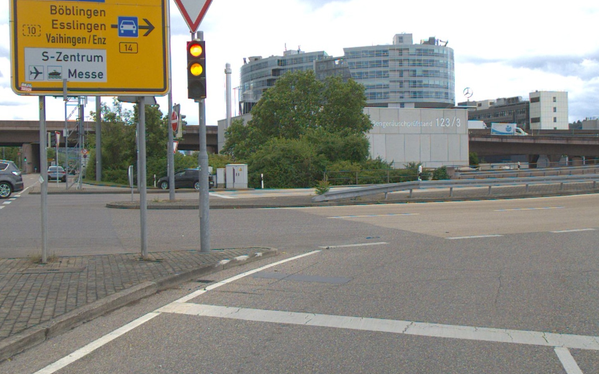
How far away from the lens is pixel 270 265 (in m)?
10.2

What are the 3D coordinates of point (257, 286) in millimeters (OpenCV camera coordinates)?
(-521, 1166, 8342)

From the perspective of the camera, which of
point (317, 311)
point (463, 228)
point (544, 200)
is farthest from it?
point (544, 200)

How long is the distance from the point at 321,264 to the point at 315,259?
2.13 ft

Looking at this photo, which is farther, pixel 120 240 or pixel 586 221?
pixel 586 221

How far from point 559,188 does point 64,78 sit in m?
26.1

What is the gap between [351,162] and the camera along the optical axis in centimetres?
5347

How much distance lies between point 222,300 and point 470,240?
7.69 metres

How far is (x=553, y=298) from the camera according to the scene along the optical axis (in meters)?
7.81

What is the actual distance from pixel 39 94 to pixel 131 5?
6.10ft

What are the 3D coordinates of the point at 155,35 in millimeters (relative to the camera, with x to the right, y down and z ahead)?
(-2181, -2189, 10095)

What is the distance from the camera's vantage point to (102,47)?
983 cm

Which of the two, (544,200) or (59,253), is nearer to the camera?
(59,253)

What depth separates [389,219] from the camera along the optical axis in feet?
61.3

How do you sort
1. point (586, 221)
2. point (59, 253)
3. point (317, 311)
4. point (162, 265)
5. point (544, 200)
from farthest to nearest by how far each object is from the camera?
1. point (544, 200)
2. point (586, 221)
3. point (59, 253)
4. point (162, 265)
5. point (317, 311)

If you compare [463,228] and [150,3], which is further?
[463,228]

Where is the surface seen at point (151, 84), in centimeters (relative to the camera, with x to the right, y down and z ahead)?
(-224, -147, 1008)

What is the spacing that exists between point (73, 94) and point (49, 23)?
1.03 m

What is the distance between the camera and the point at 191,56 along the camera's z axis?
1081 cm

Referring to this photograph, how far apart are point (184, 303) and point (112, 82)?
13.3 ft

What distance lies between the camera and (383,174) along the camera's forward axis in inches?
2017

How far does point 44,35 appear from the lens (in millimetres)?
9613

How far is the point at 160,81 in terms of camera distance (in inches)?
398
